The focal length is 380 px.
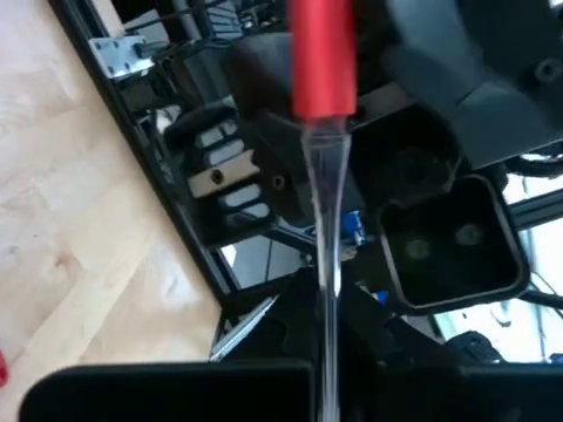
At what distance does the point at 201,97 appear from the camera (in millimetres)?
496

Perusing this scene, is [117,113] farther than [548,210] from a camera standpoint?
No

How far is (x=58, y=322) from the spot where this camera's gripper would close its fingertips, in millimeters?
291

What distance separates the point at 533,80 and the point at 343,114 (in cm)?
5.7

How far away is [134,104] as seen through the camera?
0.507 metres

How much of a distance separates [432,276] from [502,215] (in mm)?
35

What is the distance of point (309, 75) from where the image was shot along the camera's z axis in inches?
3.07

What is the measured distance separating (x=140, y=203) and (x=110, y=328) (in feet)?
0.586

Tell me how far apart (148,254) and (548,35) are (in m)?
0.456

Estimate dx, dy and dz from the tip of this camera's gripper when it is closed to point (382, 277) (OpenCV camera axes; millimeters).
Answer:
(32, 7, 46)

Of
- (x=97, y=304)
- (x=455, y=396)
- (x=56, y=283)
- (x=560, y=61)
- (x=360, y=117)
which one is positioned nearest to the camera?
(x=455, y=396)

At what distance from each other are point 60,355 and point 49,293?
5.2 cm

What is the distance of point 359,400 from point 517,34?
0.316 ft

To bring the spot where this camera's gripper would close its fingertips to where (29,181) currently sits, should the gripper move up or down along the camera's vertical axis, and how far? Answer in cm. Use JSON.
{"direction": "up", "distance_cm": 4.7}

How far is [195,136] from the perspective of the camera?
0.160m

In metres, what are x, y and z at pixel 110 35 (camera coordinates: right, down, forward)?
(-0.237, -0.243, 0.522)

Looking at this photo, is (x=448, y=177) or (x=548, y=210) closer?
(x=448, y=177)

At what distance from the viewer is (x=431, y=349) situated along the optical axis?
0.061m

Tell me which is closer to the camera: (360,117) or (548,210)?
(360,117)

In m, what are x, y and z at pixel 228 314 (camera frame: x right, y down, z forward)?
(-0.089, 0.172, 0.626)

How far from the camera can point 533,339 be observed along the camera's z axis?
11.247 feet

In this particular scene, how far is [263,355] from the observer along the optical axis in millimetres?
60

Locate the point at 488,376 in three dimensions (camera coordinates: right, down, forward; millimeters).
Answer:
(19, 15, 35)

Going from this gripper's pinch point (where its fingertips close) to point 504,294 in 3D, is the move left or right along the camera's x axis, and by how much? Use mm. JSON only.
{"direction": "right", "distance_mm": 75}

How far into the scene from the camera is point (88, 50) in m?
0.466

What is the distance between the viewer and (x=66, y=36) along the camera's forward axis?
0.453 m

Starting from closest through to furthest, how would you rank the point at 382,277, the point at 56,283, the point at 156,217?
the point at 382,277 → the point at 56,283 → the point at 156,217
